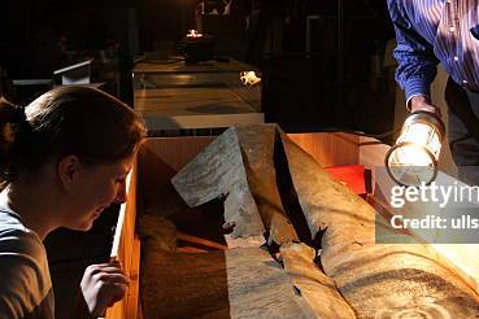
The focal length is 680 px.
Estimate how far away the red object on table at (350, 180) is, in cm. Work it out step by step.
Opposite edges: (326, 169), (365, 169)
Real size ≈ 19.7 cm
Apparent size = 365 - 326 = 39 px
Depth = focal length · real size / apparent size = 680 · 19.7 / 39 = 343.5 cm
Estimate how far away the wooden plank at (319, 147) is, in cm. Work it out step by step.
Opposite edges: (289, 137), (358, 138)
Real size ≈ 37.5 cm
Apparent size = √((358 - 289)² + (138 - 137)²) = 69 px
Depth = focal length · real size / apparent size = 680 · 37.5 / 69 = 369.6 cm
